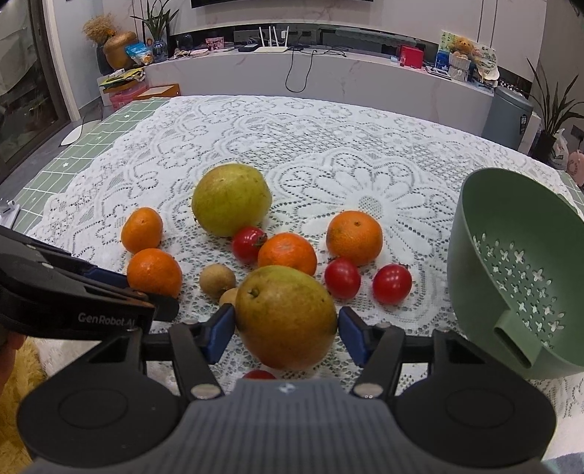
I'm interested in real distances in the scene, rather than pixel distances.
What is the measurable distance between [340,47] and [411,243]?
72.96 inches

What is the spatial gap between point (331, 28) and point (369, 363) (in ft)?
6.613

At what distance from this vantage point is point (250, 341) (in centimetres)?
12.9

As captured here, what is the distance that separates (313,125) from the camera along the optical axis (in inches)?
16.74

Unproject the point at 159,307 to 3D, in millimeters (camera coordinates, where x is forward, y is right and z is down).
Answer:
(163, -87, 46)

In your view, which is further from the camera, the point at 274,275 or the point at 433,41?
the point at 433,41

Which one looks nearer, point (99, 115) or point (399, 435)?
point (399, 435)

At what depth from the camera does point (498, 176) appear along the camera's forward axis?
0.203m

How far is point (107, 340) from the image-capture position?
7.3 centimetres

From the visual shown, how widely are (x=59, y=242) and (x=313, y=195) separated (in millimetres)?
321

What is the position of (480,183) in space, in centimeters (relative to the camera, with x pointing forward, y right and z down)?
(20.0, 16.7, -4.8)

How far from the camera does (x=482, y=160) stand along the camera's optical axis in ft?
1.234

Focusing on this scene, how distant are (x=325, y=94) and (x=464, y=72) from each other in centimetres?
93.2

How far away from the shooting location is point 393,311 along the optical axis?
0.203 metres

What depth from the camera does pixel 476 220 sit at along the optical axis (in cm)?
22.6

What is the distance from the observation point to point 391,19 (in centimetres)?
126.1

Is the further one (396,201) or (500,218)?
(396,201)

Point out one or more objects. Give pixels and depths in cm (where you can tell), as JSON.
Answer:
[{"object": "lace cloth", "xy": [329, 152]}, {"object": "green colander", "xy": [514, 278], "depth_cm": 21.8}]
